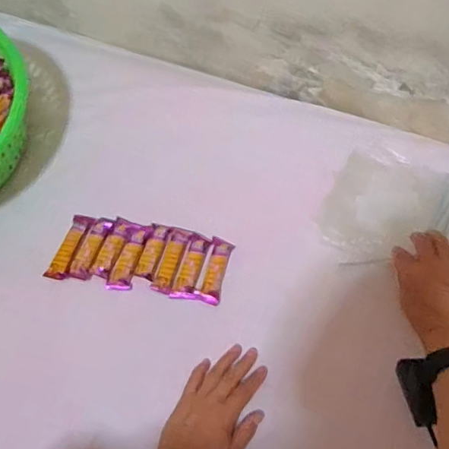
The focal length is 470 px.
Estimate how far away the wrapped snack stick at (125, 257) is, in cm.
63.3
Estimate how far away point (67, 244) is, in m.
0.635
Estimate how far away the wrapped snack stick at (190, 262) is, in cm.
63.0
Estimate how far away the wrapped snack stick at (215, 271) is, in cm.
63.3
